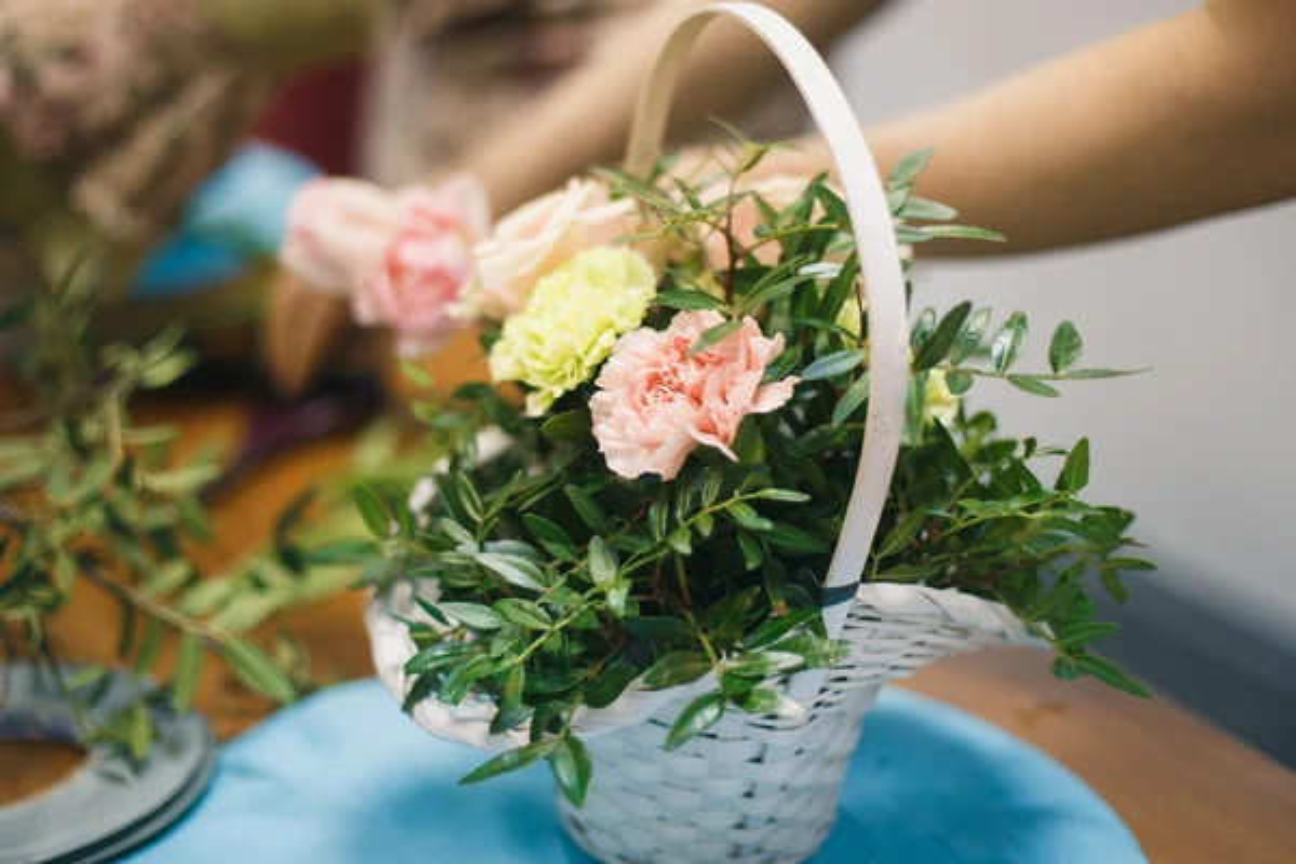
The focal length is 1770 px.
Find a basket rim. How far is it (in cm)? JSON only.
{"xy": [638, 696], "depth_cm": 62.6}
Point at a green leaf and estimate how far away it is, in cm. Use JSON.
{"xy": [510, 761], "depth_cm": 62.2}
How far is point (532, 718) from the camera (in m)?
0.63
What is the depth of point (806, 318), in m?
0.64
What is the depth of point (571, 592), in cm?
63.1
